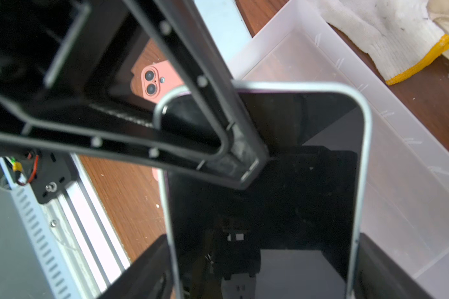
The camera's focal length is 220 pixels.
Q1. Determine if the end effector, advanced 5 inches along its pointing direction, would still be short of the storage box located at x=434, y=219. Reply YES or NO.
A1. NO

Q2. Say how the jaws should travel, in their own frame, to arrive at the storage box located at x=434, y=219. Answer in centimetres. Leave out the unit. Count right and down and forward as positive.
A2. 19.4, 10.0, 10.1

